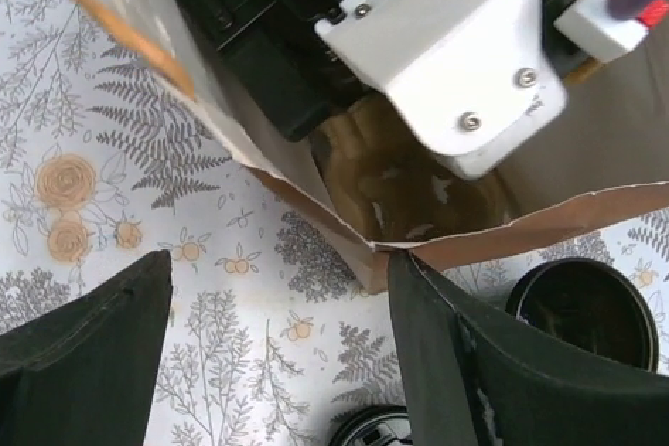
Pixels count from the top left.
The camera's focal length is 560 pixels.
Distance from the fingertips to the uncovered black cup: 26.8 cm.
